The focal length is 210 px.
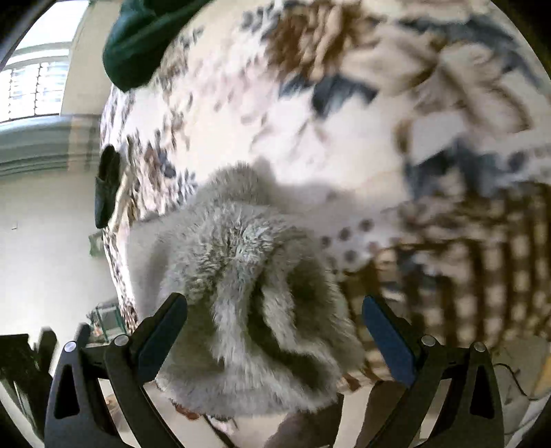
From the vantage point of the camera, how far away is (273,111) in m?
0.192

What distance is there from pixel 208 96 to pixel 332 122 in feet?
0.670

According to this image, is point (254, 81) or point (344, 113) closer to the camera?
point (344, 113)

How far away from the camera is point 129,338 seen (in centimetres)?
6.1

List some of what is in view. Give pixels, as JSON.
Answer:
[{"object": "pants", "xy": [247, 292]}]

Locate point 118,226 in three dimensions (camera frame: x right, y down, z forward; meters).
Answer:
(-0.611, -0.024, 0.665)

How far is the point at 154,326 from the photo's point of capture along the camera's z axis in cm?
7.4

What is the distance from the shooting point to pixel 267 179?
0.210m

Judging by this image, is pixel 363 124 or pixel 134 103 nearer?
pixel 363 124

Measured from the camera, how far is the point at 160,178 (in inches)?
14.62

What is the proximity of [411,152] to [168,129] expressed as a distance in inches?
15.65

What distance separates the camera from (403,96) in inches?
4.47

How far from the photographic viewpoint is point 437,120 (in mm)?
101

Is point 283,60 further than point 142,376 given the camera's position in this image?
Yes

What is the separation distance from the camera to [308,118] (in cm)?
16.9

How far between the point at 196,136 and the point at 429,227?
311mm

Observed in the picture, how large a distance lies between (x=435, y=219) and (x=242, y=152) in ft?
0.664

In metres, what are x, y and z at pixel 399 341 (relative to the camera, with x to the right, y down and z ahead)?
(0.050, 0.043, 0.065)
